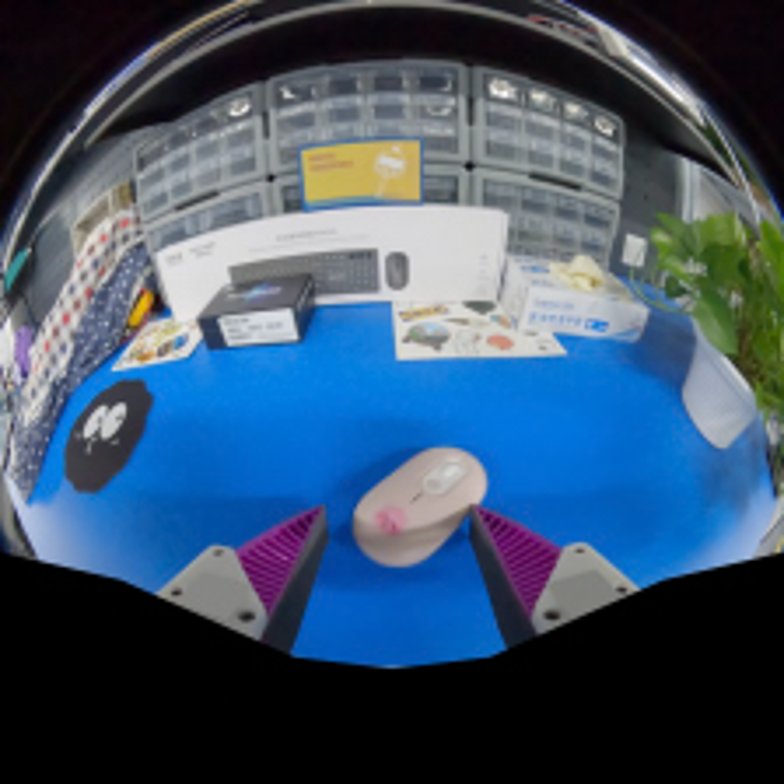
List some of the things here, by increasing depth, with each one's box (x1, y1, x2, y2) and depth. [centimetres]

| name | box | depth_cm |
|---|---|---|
| pink computer mouse | [354, 448, 486, 567] | 17.4 |
| yellow box | [301, 140, 424, 210] | 30.0 |
| black box | [200, 273, 315, 350] | 33.2 |
| clear plastic drawer cabinet | [273, 164, 469, 214] | 36.2 |
| clear plastic drawer cabinet | [144, 182, 273, 252] | 36.8 |
| sticker sheet | [392, 301, 567, 360] | 37.3 |
| white keyboard box | [154, 206, 508, 322] | 37.7 |
| clear plastic drawer cabinet | [472, 168, 620, 270] | 38.9 |
| sticker sheet | [112, 318, 203, 371] | 40.1 |

